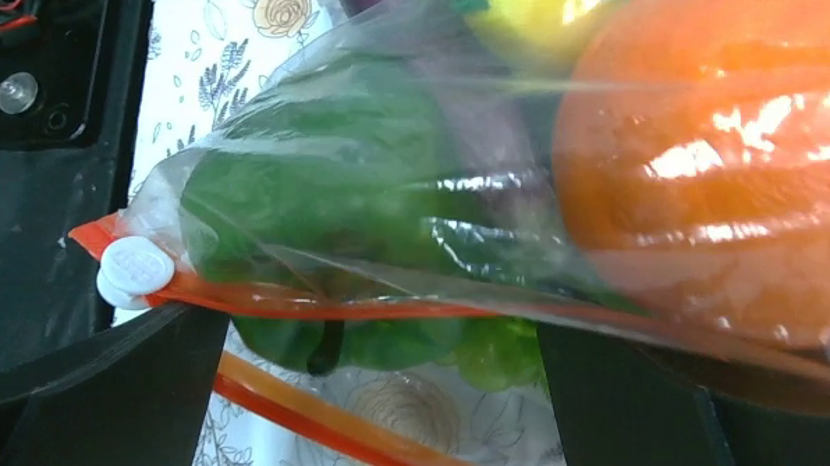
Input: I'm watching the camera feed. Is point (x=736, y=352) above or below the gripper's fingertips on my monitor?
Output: Below.
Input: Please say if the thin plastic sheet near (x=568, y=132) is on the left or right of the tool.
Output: Right.
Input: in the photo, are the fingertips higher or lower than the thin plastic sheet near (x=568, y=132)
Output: Lower.
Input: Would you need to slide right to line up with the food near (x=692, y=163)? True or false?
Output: True.
